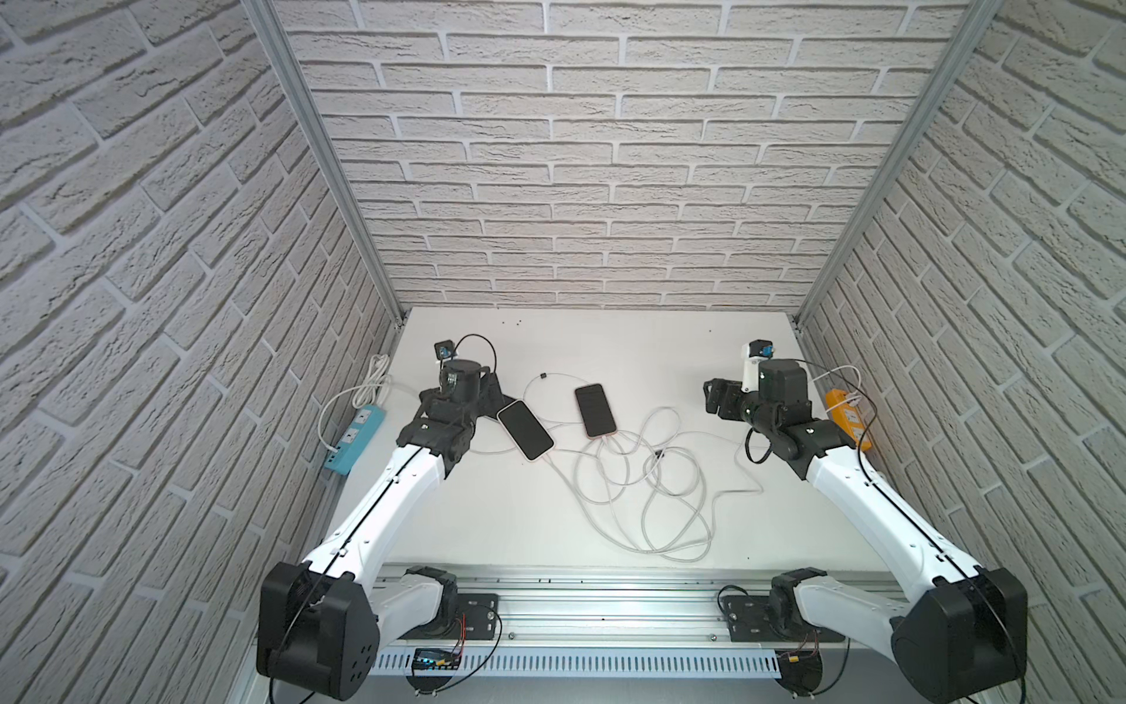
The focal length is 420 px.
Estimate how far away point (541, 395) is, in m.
1.062
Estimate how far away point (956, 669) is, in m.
0.392
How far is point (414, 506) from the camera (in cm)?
51.6
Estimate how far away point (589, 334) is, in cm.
120.9
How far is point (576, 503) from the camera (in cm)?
87.7
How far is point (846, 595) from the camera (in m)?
0.570
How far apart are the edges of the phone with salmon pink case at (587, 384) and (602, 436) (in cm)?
14.5
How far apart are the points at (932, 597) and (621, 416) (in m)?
0.655
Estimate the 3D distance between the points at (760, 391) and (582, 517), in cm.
44.3
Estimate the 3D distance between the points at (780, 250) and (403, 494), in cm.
103.5
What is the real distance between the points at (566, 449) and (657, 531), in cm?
26.1
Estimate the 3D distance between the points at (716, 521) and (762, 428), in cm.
30.8
